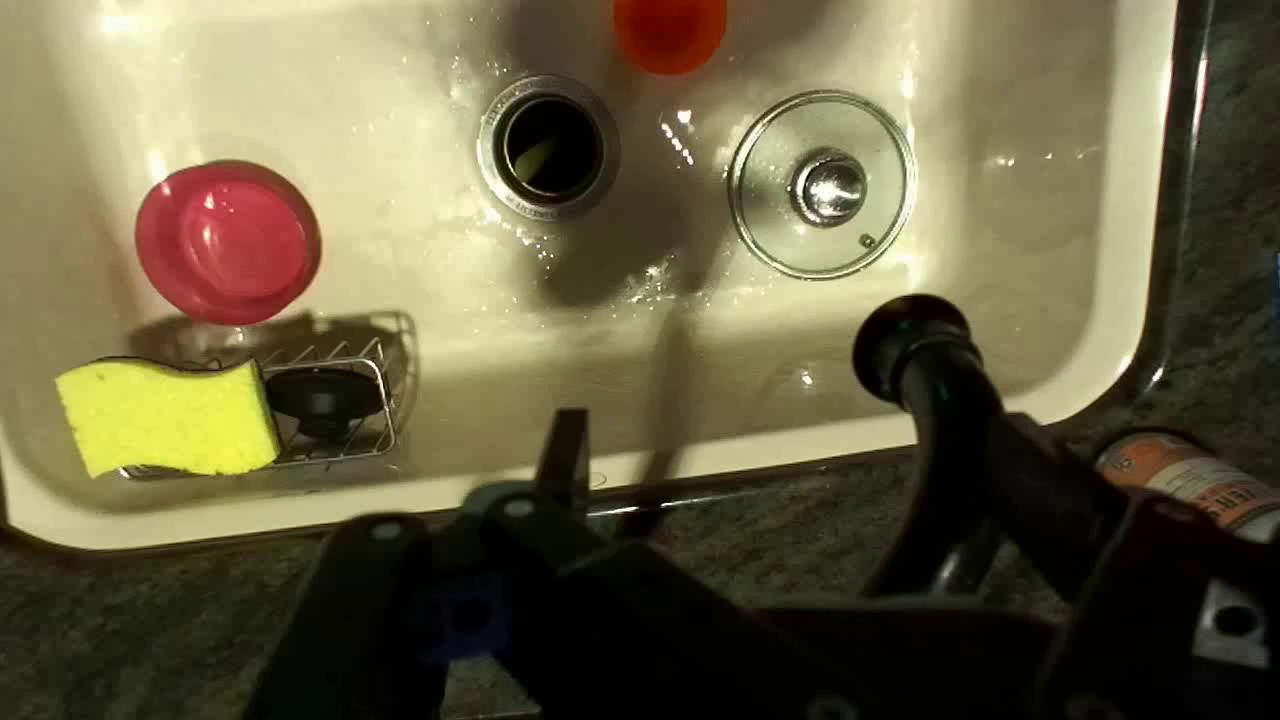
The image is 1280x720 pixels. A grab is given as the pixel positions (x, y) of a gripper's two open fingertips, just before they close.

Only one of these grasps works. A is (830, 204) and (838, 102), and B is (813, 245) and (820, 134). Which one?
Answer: B

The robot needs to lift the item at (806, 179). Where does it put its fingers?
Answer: [[818, 240], [828, 140]]

